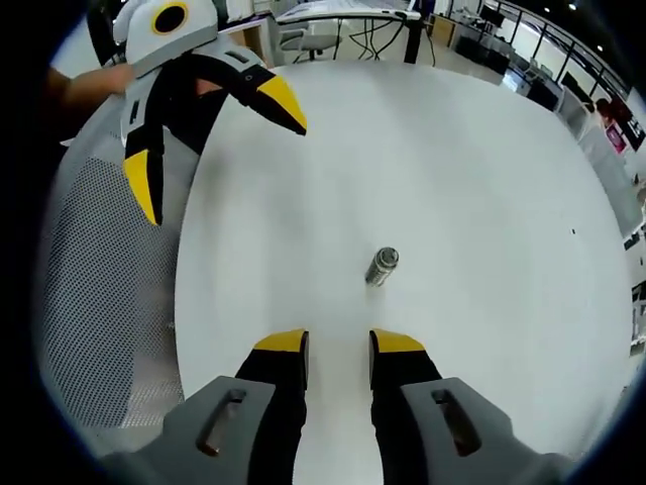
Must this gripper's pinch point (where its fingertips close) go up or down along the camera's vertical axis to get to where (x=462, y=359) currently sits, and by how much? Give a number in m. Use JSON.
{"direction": "down", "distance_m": 0.047}

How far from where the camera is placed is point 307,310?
6.69 inches

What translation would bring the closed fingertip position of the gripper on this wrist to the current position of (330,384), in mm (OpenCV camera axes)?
(-5, 55, 18)

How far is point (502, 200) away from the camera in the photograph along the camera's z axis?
212 mm

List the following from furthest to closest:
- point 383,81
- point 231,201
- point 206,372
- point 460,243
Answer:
point 383,81
point 231,201
point 460,243
point 206,372

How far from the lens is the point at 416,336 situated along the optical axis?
0.157m

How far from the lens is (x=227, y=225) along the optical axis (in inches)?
8.05

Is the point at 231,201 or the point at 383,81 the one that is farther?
the point at 383,81

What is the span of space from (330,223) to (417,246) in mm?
85

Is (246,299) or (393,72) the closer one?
(246,299)

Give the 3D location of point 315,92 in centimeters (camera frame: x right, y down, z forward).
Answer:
(-2.8, -24.9, 30.6)

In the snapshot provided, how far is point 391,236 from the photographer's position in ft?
0.639

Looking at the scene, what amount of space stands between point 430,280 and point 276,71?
1.635 feet

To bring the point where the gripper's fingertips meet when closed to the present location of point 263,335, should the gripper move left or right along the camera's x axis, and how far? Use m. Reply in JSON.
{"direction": "left", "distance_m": 0.061}

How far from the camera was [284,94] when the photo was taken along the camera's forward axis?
4.75 inches

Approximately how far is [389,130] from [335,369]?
0.282 metres

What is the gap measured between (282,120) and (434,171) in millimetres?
184

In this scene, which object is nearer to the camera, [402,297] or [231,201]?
[402,297]

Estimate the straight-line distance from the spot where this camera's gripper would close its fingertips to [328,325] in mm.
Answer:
41

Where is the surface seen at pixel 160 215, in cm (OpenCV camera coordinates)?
(-10.7, -1.4, 10.3)

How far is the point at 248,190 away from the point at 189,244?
0.090 meters

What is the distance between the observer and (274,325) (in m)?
0.165

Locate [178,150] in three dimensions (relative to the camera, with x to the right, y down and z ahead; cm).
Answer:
(-21.3, -12.3, 22.4)

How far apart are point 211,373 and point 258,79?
0.244 metres

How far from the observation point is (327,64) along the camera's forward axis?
1.204 feet

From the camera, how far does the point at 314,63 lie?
37.2 centimetres

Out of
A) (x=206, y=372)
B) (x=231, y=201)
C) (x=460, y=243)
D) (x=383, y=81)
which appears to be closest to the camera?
(x=206, y=372)
